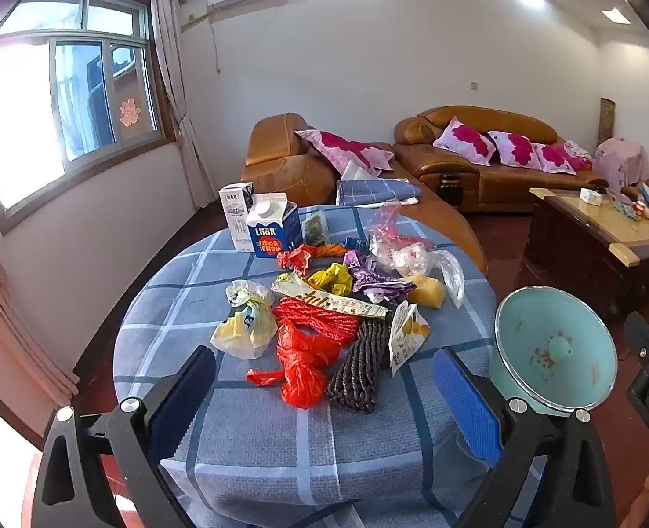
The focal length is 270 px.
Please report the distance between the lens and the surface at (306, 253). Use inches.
16.3 inches

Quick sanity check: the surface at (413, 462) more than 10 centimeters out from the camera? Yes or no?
yes

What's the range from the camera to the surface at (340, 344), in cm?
27.9 centimeters

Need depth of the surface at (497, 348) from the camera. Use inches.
10.2 inches

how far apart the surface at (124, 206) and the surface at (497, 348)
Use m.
2.004 meters

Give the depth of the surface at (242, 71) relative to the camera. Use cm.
204.0 centimeters

